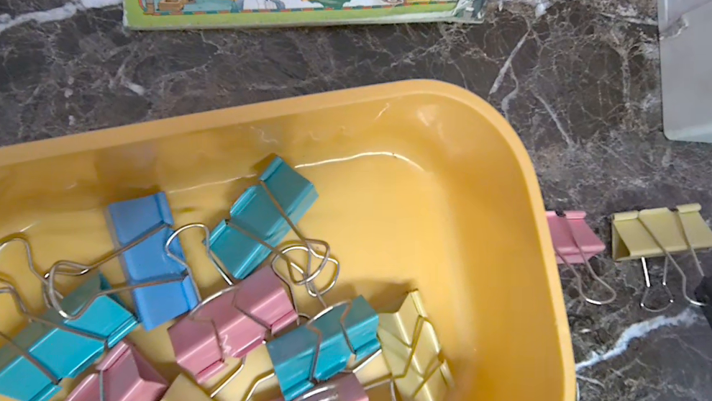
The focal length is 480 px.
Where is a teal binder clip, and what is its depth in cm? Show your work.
Pixel: (270, 207)
Edges: (227, 269), (308, 180)
Span in pixels = √((308 - 227)² + (269 - 180)²) = 120 px
Real span ≈ 5.1 cm
Distance from the camera = focal length · real span / span in pixels = 480 · 5.1 / 120 = 20.4 cm
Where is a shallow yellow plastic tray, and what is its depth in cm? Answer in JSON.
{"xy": [428, 216], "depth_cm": 25.2}
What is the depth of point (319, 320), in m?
0.226
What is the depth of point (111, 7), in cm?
22.2
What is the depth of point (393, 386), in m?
0.235
